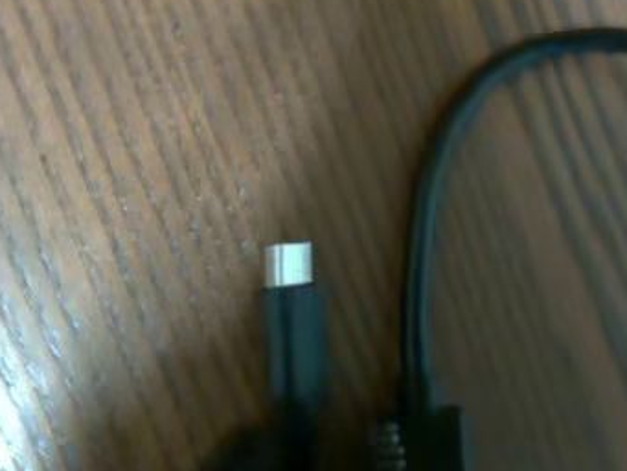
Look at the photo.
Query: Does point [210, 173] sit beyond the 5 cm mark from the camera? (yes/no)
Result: yes
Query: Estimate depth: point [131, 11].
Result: around 9.8 cm
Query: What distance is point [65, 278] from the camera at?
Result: around 9.2 cm
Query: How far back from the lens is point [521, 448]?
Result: around 11.4 cm
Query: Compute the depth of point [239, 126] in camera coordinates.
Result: around 10.2 cm
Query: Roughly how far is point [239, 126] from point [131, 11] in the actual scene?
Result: around 2.5 cm
